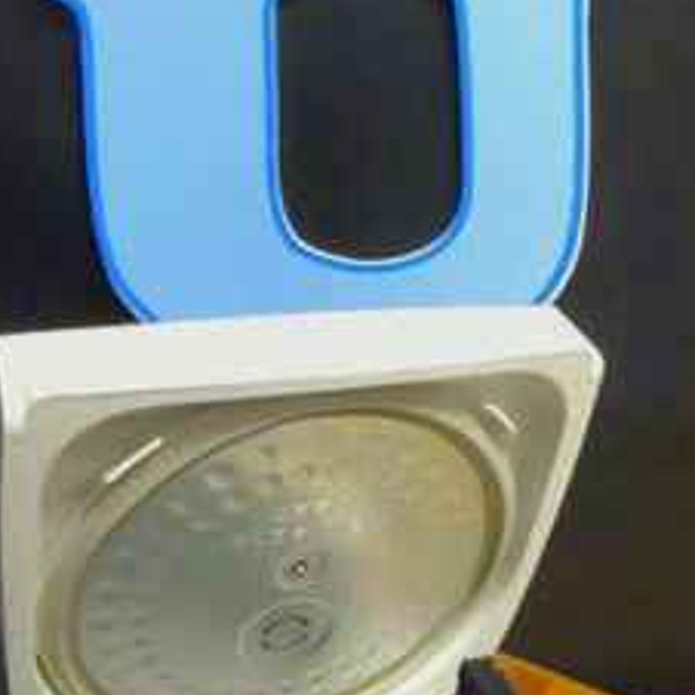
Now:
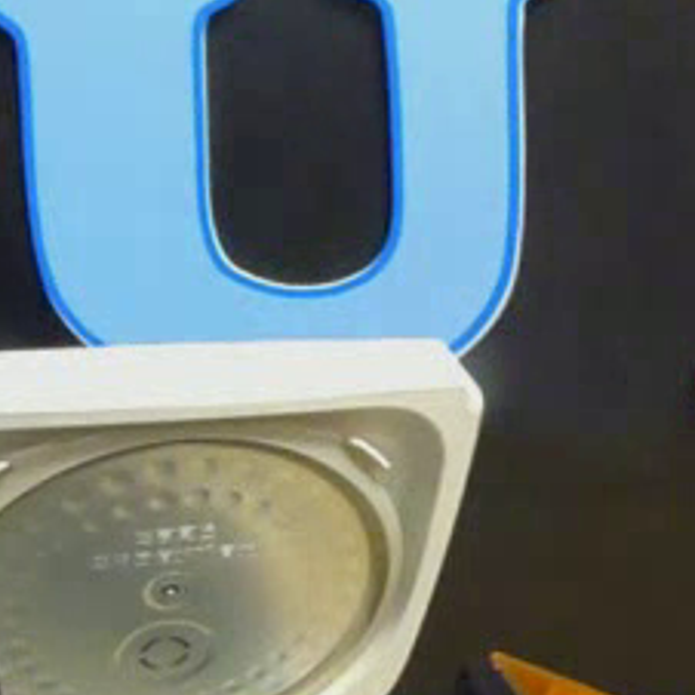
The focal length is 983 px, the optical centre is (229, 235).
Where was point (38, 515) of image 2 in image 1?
[183, 493]
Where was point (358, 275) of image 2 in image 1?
[427, 248]
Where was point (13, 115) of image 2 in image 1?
[76, 91]
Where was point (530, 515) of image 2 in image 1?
[606, 483]
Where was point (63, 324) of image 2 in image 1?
[126, 304]
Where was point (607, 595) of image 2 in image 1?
[659, 562]
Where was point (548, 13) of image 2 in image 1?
out of view
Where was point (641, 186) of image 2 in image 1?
out of view
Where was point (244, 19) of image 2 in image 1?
out of view
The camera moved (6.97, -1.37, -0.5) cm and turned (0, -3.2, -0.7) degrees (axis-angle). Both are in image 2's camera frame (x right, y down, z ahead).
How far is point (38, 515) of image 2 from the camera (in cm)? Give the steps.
Match in image 1: (183, 493)
Lens distortion: too large to triangulate
Depth ≈ 33.7 cm
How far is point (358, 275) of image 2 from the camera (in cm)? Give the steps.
Match in image 1: (427, 248)
Lens distortion: small
Without the rotation = (427, 248) rotated by (0, 3.2, 0.7) degrees = (485, 251)
Shift in x = 485 − 358 = 127 px
Pixels from centre = 485 − 229 = 256 px
Depth = (focal length × move right − pixels from centre × move ahead) ÷ shift = (983 × 6.97 − 256 × (-0.5)) ÷ 127 = (6851.51 − (-128)) ÷ 127 = 6979.51 ÷ 127 = 55.0 cm
